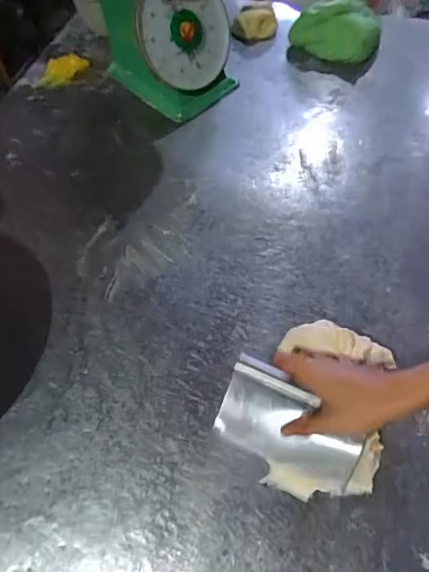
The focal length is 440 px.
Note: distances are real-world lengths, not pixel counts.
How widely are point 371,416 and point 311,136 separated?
576 millimetres

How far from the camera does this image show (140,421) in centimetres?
54.4

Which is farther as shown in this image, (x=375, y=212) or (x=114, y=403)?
(x=375, y=212)

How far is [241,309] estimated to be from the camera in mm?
629

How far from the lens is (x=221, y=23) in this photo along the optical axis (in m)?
0.784

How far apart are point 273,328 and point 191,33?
54.3cm

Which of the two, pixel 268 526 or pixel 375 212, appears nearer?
pixel 268 526

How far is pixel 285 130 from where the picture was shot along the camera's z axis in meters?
0.820

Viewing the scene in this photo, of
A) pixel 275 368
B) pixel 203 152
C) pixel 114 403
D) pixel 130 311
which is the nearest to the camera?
pixel 275 368

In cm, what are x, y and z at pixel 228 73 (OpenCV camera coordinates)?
(2.8, -41.8, 85.9)

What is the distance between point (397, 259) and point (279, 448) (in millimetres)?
359

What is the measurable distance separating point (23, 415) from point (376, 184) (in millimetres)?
649

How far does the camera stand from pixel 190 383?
0.570 metres

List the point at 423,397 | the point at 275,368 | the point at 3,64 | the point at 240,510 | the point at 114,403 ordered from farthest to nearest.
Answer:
the point at 3,64 → the point at 114,403 → the point at 240,510 → the point at 275,368 → the point at 423,397

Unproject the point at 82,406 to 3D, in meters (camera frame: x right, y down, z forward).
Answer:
(-0.168, 0.154, 0.557)

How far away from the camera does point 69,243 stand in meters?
0.682

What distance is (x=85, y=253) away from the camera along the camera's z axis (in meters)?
0.671

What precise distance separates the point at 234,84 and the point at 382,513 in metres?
0.771

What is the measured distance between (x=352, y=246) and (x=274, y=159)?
219mm

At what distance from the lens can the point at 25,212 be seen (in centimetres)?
68.7

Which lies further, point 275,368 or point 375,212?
point 375,212

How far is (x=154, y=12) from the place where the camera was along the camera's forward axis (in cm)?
72.1

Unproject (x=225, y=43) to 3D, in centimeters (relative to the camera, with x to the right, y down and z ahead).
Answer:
(2.1, -44.7, 80.6)
